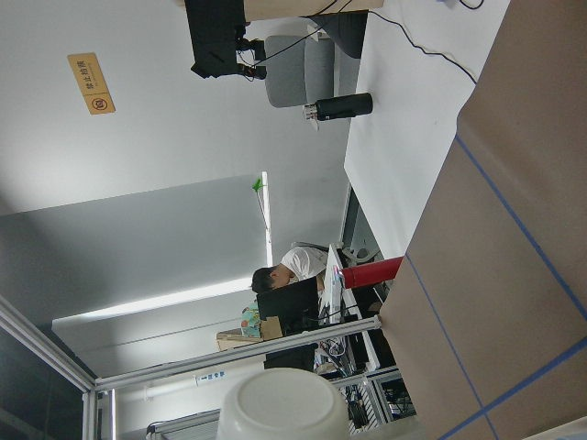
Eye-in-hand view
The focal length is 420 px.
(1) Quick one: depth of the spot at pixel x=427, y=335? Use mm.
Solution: I'd estimate 1064 mm.
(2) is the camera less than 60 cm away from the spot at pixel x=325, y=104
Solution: Nope.
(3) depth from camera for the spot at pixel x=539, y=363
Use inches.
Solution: The camera is 26.5 in from the spot at pixel x=539, y=363.
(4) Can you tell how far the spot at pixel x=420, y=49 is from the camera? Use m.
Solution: That's 1.047 m.
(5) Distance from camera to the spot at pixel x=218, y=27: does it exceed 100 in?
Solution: Nope.
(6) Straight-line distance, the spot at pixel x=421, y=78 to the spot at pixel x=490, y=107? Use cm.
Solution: roughly 42.7 cm
